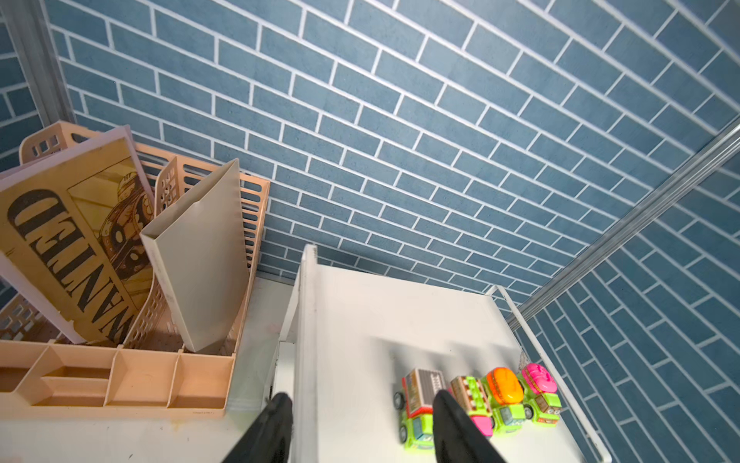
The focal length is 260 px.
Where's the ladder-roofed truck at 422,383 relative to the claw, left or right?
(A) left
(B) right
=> (B) right
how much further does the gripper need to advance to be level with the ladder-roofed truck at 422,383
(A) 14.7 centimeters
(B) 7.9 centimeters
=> (B) 7.9 centimeters
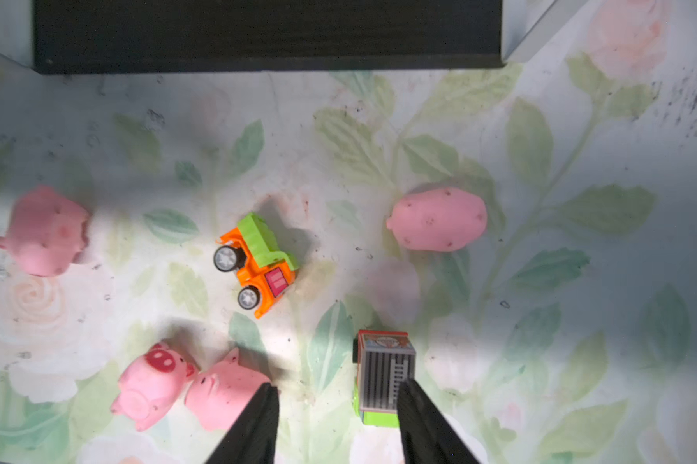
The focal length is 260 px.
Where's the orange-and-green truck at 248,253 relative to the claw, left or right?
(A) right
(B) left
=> (B) left
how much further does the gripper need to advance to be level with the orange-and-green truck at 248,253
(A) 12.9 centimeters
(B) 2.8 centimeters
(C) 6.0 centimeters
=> (C) 6.0 centimeters
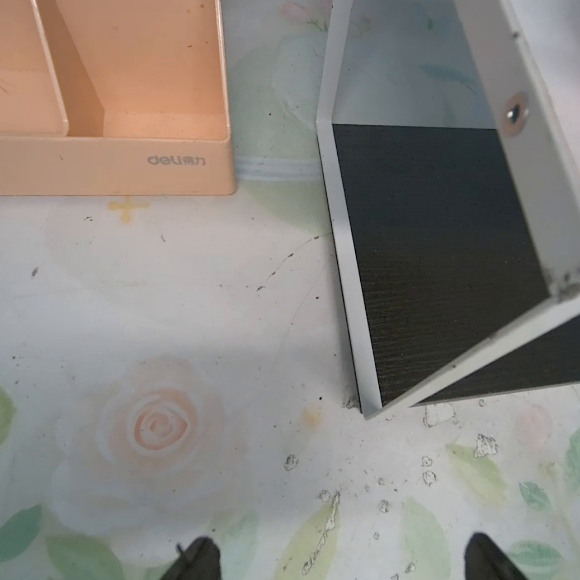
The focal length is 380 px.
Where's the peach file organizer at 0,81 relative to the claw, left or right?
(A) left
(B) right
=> (A) left
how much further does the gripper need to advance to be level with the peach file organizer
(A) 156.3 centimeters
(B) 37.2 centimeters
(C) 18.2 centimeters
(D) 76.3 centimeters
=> (C) 18.2 centimeters
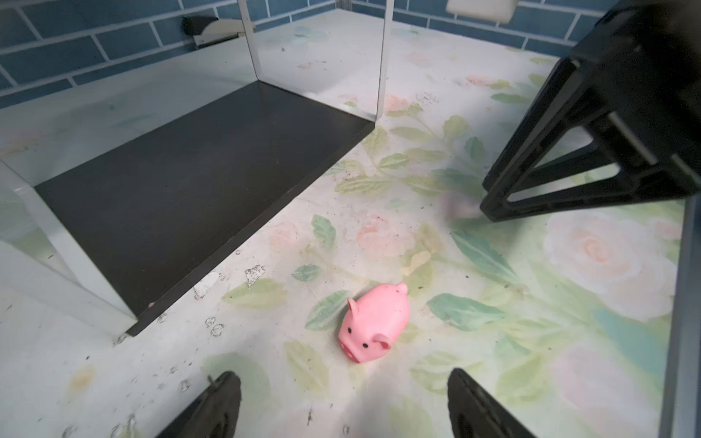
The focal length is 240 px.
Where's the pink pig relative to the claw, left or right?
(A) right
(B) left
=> (A) right
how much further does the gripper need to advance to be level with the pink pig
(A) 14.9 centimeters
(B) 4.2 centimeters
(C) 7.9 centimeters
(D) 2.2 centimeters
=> (B) 4.2 centimeters
